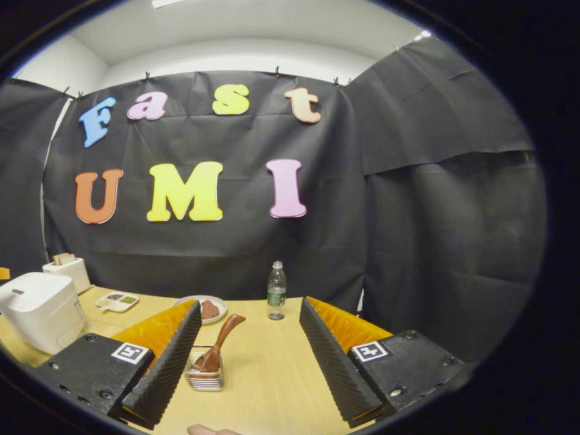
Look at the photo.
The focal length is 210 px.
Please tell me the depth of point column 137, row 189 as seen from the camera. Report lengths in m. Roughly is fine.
Roughly 0.73 m

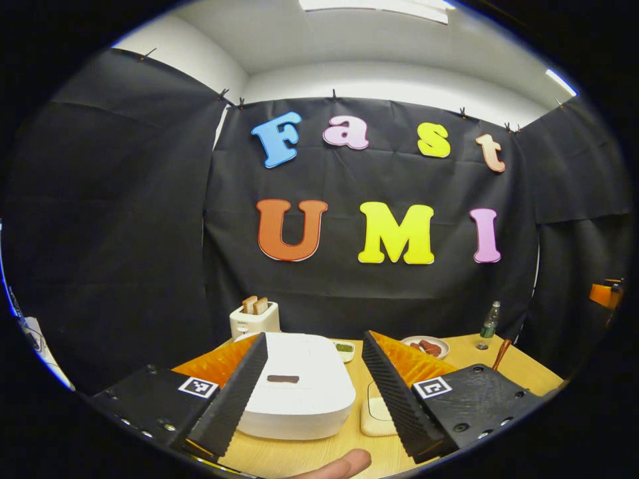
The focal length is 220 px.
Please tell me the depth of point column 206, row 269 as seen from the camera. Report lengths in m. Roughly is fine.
Roughly 0.87 m

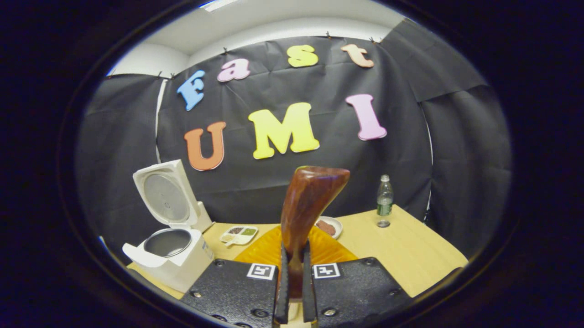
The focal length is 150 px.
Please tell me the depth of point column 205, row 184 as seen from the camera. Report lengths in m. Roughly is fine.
Roughly 0.77 m

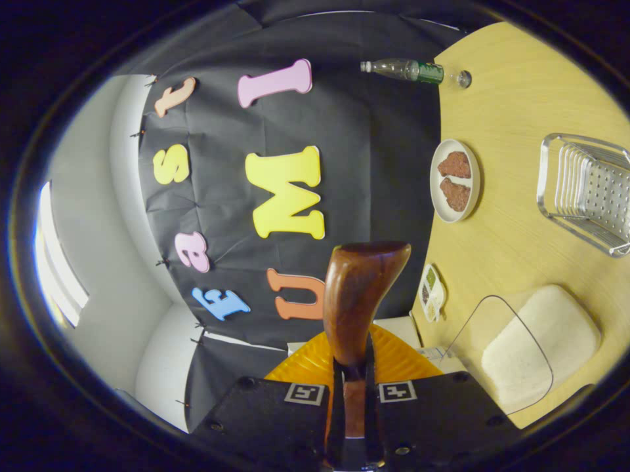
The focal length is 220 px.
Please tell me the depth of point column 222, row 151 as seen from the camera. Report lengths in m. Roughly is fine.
Roughly 0.71 m

